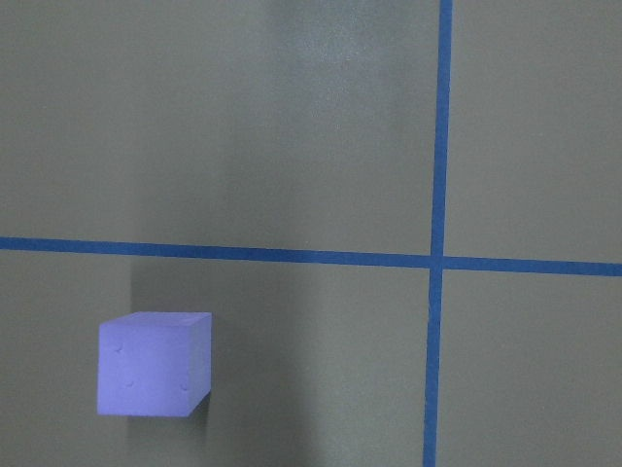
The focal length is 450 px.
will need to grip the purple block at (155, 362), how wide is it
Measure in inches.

about 3.2 in

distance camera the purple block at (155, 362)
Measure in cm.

about 29.5 cm

